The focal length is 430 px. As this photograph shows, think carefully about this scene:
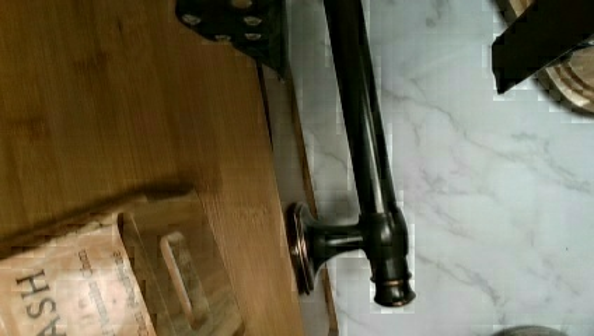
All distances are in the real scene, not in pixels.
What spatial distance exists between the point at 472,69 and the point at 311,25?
0.125 metres

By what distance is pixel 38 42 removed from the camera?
226mm

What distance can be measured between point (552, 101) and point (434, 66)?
0.086 m

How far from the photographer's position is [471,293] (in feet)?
1.067

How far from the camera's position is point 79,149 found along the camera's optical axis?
0.743 feet

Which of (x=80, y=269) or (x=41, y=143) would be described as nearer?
(x=80, y=269)

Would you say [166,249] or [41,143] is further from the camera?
[41,143]

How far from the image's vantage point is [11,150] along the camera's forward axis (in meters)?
0.230

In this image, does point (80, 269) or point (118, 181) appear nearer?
point (80, 269)

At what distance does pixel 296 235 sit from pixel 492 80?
192 mm

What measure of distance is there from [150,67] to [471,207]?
0.241 meters

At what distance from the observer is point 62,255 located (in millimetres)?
177

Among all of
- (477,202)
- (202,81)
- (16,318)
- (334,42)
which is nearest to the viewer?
(16,318)

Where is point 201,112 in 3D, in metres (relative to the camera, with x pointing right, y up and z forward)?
(-0.051, 0.025, 0.215)

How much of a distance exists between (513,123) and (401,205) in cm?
10.0

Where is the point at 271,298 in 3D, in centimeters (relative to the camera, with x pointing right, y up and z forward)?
(-1.6, -6.7, 21.4)

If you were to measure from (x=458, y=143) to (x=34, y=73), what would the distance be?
0.275 metres

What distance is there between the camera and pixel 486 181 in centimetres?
32.0

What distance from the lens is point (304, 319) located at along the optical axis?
0.220m

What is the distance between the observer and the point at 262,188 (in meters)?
0.213

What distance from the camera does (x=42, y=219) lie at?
0.230 metres

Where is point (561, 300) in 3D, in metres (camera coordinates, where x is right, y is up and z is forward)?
(0.189, -0.100, 0.317)

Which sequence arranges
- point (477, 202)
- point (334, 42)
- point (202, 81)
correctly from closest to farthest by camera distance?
point (202, 81), point (334, 42), point (477, 202)
